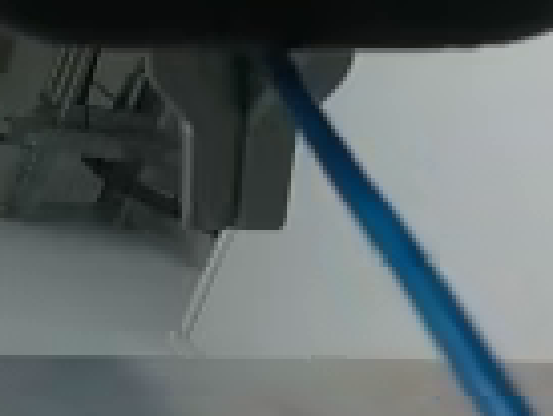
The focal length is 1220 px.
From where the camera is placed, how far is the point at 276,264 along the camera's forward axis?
167.7cm

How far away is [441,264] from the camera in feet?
4.829

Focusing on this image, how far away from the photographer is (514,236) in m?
1.401

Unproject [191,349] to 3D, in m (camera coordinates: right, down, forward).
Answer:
(-0.123, 0.205, 1.785)

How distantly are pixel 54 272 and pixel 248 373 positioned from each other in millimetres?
1633

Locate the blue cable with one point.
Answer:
(429, 296)

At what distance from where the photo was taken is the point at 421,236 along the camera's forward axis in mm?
1498

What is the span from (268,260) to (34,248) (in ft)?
1.487

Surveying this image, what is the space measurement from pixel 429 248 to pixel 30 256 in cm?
70.5

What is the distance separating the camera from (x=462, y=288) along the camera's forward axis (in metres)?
1.450

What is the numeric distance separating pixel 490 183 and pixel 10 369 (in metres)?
1.223

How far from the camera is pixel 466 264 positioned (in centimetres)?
144.9

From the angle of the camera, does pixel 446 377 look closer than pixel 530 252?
Yes

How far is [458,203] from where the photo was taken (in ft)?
4.792

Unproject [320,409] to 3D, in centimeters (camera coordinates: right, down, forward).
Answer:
(1.0, 4.7, 28.9)

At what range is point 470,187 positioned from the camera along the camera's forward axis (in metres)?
1.449
